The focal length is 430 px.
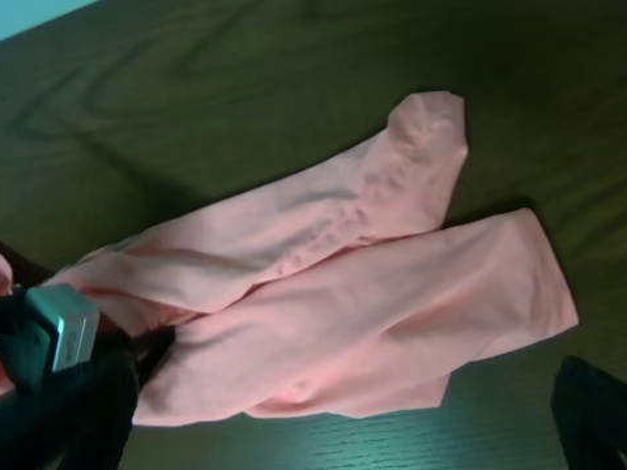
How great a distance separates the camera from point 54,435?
0.07 metres

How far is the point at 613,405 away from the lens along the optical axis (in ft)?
0.23

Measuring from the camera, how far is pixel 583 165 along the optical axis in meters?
0.29

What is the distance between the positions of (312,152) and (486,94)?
0.474 feet

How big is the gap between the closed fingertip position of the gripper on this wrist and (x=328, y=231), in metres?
0.22

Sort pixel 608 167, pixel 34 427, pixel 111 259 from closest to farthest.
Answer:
pixel 34 427 → pixel 608 167 → pixel 111 259

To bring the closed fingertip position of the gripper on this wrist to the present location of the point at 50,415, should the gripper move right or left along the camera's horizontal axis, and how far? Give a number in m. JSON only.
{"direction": "left", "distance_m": 0.050}

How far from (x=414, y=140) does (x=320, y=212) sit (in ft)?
0.29

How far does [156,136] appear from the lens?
40.7 centimetres

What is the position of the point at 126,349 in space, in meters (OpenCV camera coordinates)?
(-0.137, 0.084, 0.320)

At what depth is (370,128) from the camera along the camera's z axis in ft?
1.12

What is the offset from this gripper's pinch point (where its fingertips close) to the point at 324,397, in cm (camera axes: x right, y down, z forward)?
(0.2, 8.7, 22.3)

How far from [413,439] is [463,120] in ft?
0.79

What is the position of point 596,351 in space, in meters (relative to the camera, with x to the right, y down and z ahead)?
(0.196, 0.081, 0.278)

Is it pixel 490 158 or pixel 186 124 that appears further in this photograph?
pixel 186 124

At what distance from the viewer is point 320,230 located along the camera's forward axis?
31.8 centimetres

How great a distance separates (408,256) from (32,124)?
0.41 meters

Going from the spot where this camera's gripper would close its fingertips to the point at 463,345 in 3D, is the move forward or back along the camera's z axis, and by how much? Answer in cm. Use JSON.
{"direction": "forward", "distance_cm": 18.4}

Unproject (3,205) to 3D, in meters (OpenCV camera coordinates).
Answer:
(-0.320, -0.030, 0.459)

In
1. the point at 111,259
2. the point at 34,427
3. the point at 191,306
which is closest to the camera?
the point at 34,427

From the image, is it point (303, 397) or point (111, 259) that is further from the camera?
point (111, 259)

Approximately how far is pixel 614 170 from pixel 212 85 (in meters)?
0.34

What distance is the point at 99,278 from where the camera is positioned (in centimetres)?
37.8

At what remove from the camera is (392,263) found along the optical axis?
0.30m

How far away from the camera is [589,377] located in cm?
7.9

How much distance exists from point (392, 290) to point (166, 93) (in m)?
0.28
